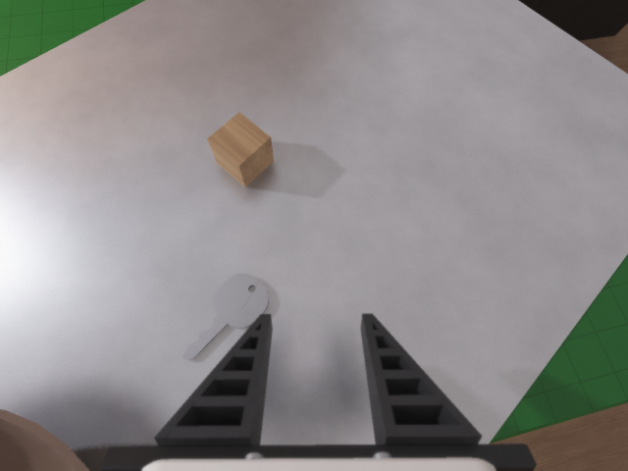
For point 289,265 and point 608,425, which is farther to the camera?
point 608,425

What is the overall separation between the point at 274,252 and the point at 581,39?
1.596 meters

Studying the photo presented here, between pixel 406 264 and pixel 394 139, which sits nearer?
pixel 406 264

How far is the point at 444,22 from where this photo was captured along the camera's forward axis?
264mm

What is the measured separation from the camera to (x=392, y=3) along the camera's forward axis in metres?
0.268

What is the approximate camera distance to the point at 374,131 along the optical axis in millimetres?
226

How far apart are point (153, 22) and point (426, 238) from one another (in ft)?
0.826

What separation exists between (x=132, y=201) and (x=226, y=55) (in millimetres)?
126

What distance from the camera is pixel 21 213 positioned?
19.4cm

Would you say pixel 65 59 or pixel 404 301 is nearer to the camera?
pixel 404 301

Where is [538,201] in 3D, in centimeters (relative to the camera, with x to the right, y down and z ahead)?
(14.4, -2.2, 21.4)

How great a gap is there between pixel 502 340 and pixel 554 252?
67mm

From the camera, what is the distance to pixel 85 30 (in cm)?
24.3

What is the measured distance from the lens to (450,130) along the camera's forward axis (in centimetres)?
22.9

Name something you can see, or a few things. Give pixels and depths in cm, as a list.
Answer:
- block (241, 149): 18.6 cm

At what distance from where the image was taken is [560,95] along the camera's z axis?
24.5 centimetres

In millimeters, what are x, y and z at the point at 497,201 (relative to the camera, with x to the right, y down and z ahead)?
(117, -22, 213)

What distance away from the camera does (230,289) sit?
182 millimetres
